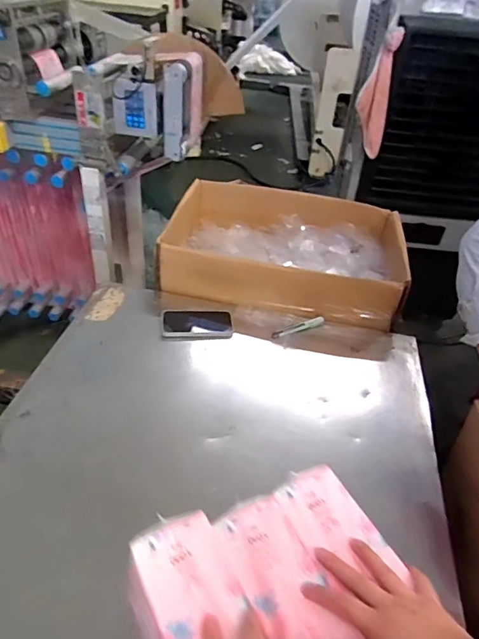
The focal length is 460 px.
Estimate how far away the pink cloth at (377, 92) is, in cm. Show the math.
Edges: (396, 25), (368, 157)
Real size across the line of sight ≈ 47.3 cm
Size in the image = √((396 - 368)² + (157 - 25)²) = 135 px
Depth = focal length · real size / size in the image = 460 · 47.3 / 135 = 161.2 cm
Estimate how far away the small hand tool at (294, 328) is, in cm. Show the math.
Edges: (271, 335), (324, 320)
Real size across the line of sight ≈ 11.8 cm
Size in the image = √((324 - 271)² + (335 - 320)²) = 55 px
Depth = focal length · real size / size in the image = 460 · 11.8 / 55 = 98.7 cm
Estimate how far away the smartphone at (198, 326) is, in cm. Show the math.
Edges: (162, 324), (232, 325)
Real size across the line of sight ≈ 14.7 cm
Size in the image = √((232 - 162)² + (325 - 324)²) = 70 px
Depth = focal length · real size / size in the image = 460 · 14.7 / 70 = 96.6 cm
